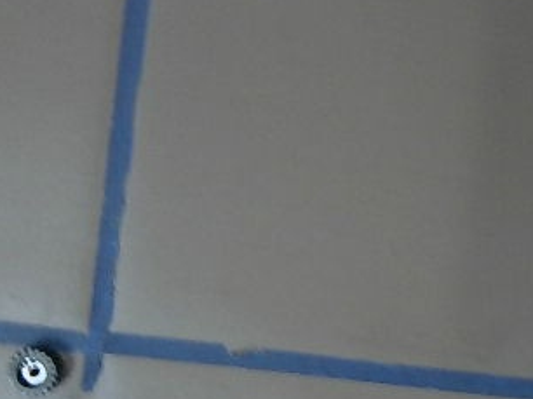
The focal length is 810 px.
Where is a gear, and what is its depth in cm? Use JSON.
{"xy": [35, 366], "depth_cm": 34.8}
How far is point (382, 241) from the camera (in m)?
0.352
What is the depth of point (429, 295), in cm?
35.6
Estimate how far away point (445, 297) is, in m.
0.357
